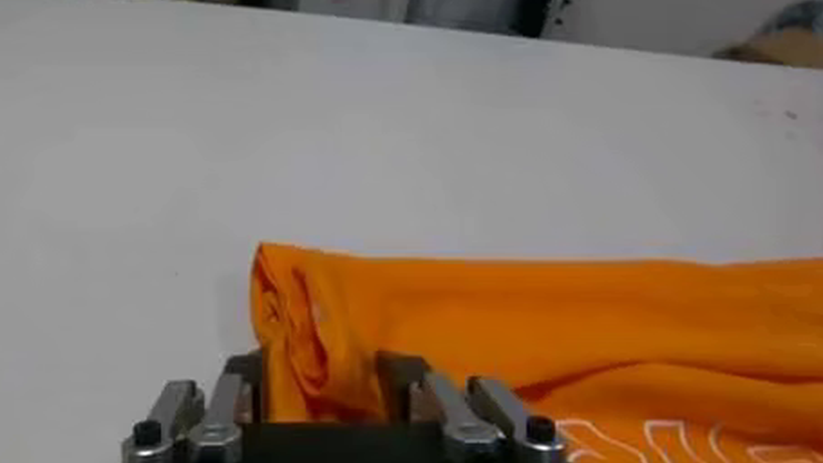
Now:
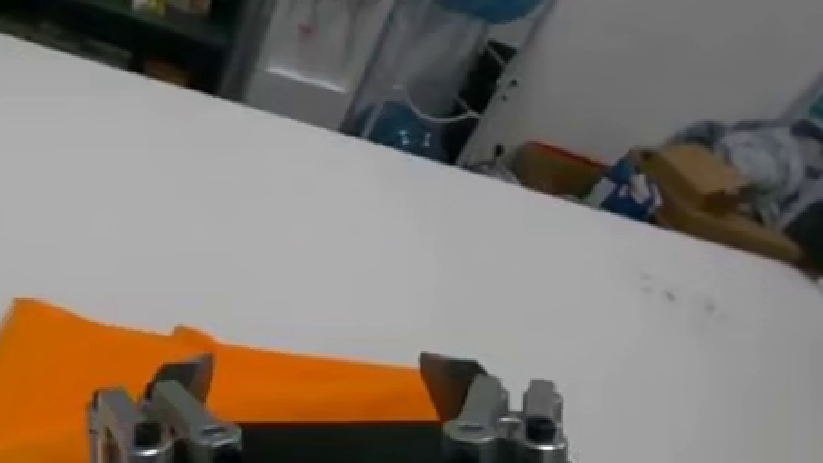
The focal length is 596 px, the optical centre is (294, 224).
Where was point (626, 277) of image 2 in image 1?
[732, 108]
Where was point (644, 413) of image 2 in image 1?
[786, 218]
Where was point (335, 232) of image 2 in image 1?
[386, 96]
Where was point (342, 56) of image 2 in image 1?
[379, 10]
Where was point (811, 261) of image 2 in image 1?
out of view
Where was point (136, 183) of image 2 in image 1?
[168, 77]
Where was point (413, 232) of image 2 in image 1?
[473, 90]
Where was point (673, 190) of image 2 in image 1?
hidden
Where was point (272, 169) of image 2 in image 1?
[309, 55]
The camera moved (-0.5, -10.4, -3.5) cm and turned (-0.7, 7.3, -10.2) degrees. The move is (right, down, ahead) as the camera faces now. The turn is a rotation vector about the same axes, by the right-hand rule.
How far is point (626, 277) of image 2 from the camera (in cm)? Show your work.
Same point in image 1: (732, 108)
Lens distortion: small
Without the rotation = (732, 108) rotated by (0.7, -7.3, 10.2) degrees = (638, 177)
Disparity in y = 177 − 277 = -100 px
Pixels from centre = 177 − 224 = -47 px
Depth = (focal length × move down − pixels from centre × move ahead) ÷ disparity = (596 × (-10.4) − (-47) × (-3.5)) ÷ (-100) = (-6198.4 − 164.5) ÷ (-100) = -6362.9 ÷ (-100) = 63.6 cm
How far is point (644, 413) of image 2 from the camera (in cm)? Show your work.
Same point in image 1: (786, 218)
Lens distortion: small
Without the rotation = (786, 218) rotated by (0.7, -7.3, 10.2) degrees = (665, 285)
Disparity in y = 285 − 413 = -128 px
Pixels from centre = 285 − 224 = 61 px
Depth = (focal length × move down − pixels from centre × move ahead) ÷ disparity = (596 × (-10.4) − 61 × (-3.5)) ÷ (-128) = (-6198.4 − (-213.5)) ÷ (-128) = -5984.9 ÷ (-128) = 46.8 cm
